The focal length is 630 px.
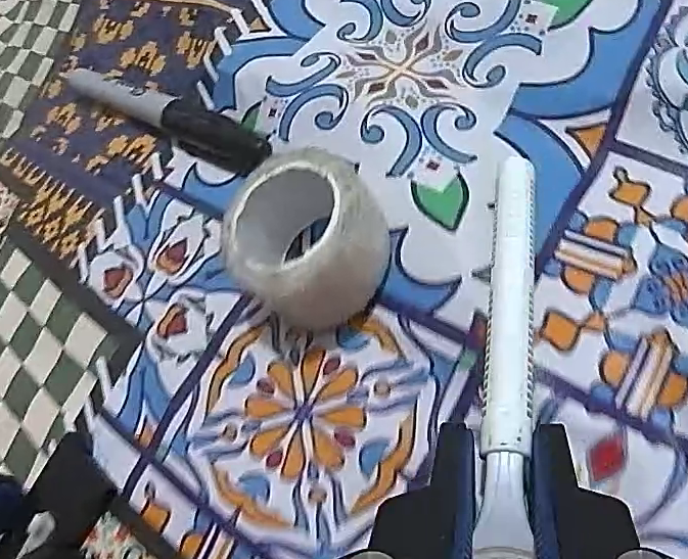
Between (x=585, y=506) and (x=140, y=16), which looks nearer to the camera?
(x=585, y=506)

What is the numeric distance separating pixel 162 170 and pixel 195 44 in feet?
0.168

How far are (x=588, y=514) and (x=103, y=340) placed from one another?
14.8 cm

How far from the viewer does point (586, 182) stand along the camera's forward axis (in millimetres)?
148

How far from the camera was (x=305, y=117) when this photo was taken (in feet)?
0.607

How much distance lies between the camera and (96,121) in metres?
0.240

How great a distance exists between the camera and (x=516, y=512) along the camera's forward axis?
0.322 feet

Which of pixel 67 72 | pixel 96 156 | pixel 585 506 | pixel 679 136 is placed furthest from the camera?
pixel 67 72

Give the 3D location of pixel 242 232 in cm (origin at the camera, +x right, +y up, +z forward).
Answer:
(-2.4, 1.1, 14.7)

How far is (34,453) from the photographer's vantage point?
0.572 ft

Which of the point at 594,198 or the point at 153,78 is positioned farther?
the point at 153,78

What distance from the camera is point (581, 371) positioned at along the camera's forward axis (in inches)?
4.98

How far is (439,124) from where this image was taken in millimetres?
169

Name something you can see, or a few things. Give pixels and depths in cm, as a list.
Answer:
- white razor [510, 321]: 11.8 cm

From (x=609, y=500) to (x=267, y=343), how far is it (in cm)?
9.6

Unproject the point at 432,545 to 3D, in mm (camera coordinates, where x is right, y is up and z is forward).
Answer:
(11, -37, 82)

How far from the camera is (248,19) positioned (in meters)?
0.211

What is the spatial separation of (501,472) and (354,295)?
58 mm
